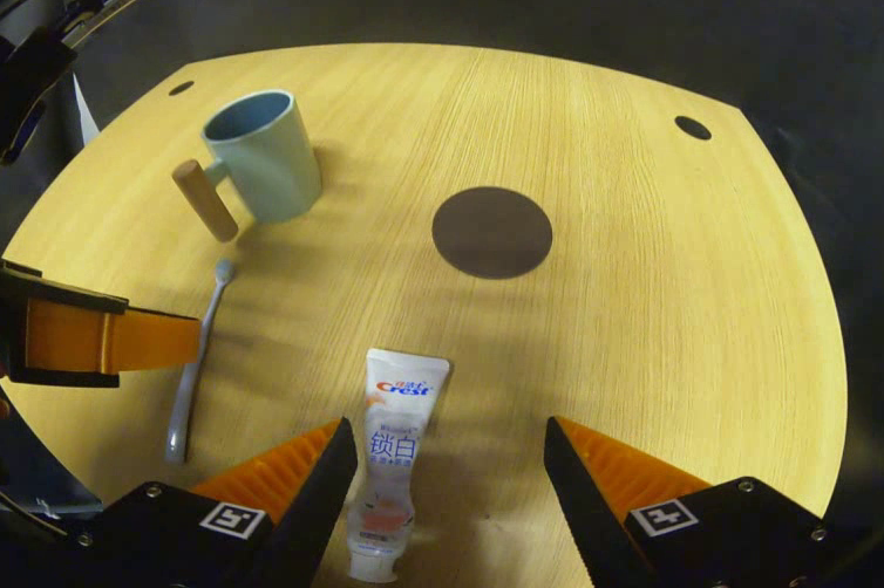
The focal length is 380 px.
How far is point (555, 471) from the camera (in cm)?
12.4
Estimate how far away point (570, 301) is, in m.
0.247
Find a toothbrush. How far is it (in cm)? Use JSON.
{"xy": [224, 264], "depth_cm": 25.9}
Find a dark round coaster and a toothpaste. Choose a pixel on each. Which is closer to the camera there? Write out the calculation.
Dark round coaster: at (490, 226), depth ≈ 28.2 cm
Toothpaste: at (407, 375), depth ≈ 21.0 cm
Comparison: 21.0 < 28.2
Closer to the camera: toothpaste
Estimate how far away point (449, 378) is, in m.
0.218
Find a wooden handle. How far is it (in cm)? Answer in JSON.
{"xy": [188, 173], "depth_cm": 18.7}
